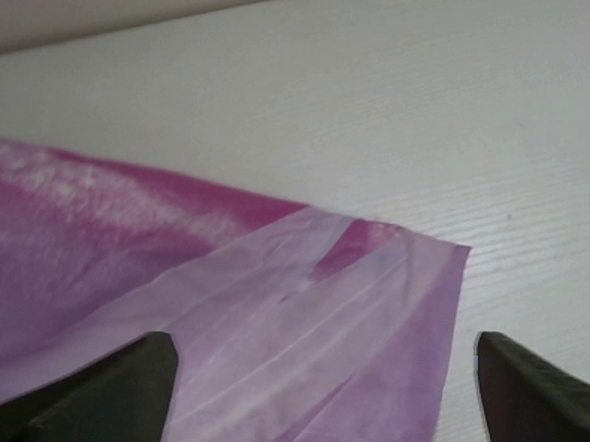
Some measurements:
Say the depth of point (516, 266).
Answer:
31.0 cm
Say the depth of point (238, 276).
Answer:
27.8 cm
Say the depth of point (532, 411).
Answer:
10.2 cm
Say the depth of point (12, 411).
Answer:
9.4 cm
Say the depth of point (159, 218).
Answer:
27.3 cm
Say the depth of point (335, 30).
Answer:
35.4 cm
